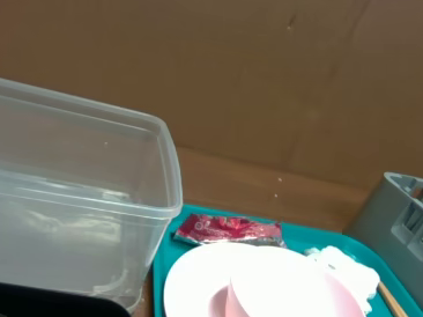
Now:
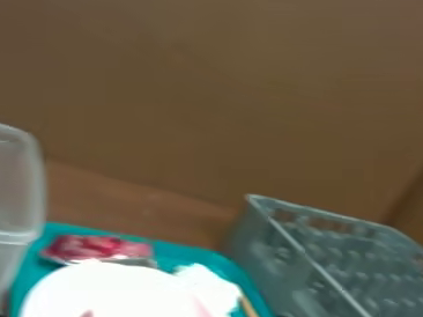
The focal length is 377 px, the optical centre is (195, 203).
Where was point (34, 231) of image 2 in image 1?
[176, 208]
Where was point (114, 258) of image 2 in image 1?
[246, 239]
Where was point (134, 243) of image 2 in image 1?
[264, 224]
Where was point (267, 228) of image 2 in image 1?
[407, 210]
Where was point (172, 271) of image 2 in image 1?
[305, 253]
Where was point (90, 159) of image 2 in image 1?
[213, 143]
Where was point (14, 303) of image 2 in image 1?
[155, 278]
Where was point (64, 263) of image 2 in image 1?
[197, 242]
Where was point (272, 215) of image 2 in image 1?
[413, 195]
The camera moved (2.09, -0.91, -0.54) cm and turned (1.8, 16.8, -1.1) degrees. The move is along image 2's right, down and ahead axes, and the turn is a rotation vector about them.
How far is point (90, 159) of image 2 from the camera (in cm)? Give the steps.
Match in image 1: (213, 143)
Lens distortion: small
With the camera's turn undone = (213, 143) rotated by (-1.8, -16.8, 1.1) degrees = (102, 153)
Disparity in x = 102 - 90 = 12 px
Pixels from centre = 102 - 195 = -93 px
Depth = (focal length * move right - pixels from centre * move ahead) / disparity = (377 * 2.09 - (-93) * (-0.54)) / 12 = (787.93 - 50.22) / 12 = 737.71 / 12 = 61.5 cm
